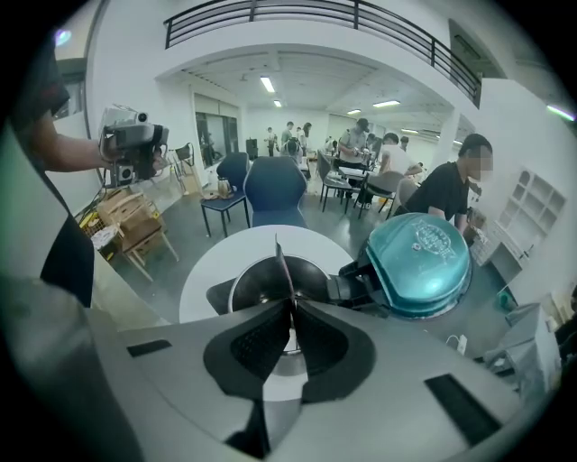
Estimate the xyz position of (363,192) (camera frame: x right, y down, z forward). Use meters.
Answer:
(1.201, -0.698, 2.049)

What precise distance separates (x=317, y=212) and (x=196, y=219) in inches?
75.04

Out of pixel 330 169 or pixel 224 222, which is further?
pixel 330 169

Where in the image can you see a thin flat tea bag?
[281, 262]

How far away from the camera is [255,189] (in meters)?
1.02

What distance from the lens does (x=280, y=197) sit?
109.7cm

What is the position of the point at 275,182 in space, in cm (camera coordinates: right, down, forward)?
(-12.0, -40.8, 102.6)

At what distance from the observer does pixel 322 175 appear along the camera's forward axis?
1.83 meters

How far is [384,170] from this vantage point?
146.7 cm

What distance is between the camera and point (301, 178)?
1.03 meters

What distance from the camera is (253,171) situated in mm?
954

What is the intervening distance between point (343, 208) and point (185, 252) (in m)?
2.42

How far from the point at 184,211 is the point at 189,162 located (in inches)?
34.21

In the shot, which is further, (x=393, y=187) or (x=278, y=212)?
(x=393, y=187)

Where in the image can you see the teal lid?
(417, 264)

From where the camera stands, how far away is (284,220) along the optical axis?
106.9 centimetres

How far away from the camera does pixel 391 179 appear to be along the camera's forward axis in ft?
4.76

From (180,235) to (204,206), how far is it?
2.618ft

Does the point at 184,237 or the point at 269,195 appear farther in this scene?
the point at 184,237
